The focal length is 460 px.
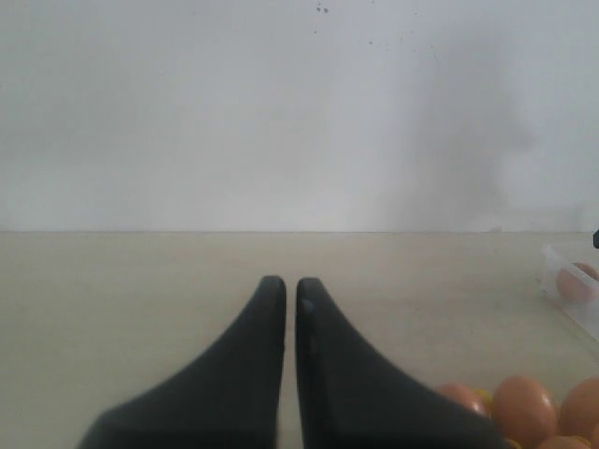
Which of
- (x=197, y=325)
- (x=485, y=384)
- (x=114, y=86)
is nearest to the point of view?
(x=485, y=384)

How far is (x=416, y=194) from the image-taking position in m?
0.706

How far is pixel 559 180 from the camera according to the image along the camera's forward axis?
0.715 m

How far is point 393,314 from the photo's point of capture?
1.663ft

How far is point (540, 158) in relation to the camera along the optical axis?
0.696m

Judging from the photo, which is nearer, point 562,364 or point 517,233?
point 562,364

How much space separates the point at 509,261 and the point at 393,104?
0.273 meters

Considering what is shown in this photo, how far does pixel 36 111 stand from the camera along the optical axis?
24.61 inches

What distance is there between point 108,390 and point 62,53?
42.5 cm

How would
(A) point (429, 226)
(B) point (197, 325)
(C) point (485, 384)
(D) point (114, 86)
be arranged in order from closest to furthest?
1. (C) point (485, 384)
2. (B) point (197, 325)
3. (D) point (114, 86)
4. (A) point (429, 226)

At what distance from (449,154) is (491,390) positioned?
37.4 cm

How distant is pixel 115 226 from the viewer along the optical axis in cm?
70.2

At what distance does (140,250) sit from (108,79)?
23.4cm

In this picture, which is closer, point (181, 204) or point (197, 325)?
point (197, 325)

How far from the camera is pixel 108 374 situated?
1.372ft

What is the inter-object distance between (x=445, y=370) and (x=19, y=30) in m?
0.625

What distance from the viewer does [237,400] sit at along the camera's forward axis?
61 mm

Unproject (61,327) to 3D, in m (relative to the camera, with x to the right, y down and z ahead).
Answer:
(-0.244, 0.128, 0.480)

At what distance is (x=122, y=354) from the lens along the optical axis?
1.454 feet

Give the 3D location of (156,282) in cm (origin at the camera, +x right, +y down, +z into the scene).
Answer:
(-17.3, 9.6, 56.7)

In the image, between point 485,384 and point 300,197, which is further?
point 300,197

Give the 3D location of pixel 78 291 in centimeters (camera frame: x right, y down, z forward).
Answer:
(-25.7, 10.3, 54.5)

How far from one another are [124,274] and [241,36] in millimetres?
336
